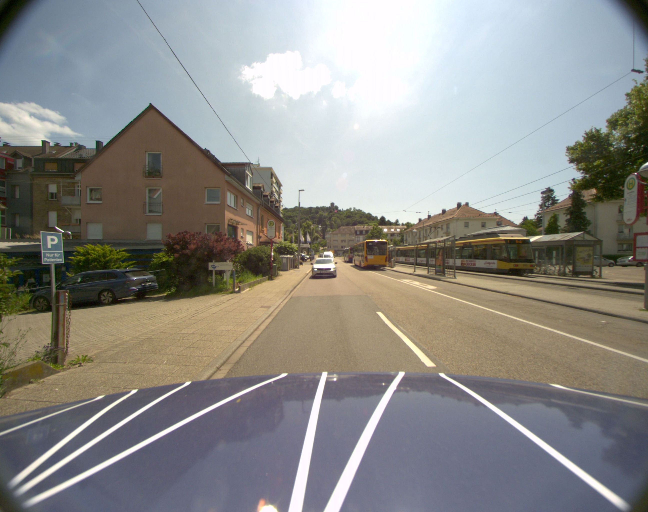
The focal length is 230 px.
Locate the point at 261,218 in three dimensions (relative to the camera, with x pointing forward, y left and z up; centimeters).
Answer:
(2677, 752, 470)

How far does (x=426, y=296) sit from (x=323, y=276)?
810 centimetres

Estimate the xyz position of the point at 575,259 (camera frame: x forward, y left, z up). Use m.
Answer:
(16.15, -17.78, -0.08)

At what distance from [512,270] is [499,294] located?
10642 mm

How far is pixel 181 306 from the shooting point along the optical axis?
7917 millimetres

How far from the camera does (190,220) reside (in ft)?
57.0

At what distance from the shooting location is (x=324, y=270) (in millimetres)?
16230

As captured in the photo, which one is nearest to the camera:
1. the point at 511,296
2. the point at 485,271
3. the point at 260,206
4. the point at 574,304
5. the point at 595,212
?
the point at 574,304

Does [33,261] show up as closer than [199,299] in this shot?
Yes

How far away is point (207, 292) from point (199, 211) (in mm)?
10544

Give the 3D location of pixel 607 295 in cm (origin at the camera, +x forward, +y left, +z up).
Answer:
(868, -1075, -140)

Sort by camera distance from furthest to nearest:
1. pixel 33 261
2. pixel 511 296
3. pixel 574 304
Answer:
1. pixel 511 296
2. pixel 574 304
3. pixel 33 261

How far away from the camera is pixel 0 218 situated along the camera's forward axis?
17677mm

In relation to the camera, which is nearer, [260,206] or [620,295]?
[620,295]

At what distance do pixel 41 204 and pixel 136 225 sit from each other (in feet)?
80.4

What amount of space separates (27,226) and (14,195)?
431cm

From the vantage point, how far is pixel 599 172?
14.0m

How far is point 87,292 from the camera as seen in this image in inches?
361

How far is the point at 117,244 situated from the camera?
17.3m

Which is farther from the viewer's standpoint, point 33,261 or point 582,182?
point 582,182

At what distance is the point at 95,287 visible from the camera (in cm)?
914

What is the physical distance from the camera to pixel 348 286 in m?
11.8

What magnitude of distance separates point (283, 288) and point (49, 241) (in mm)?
20302
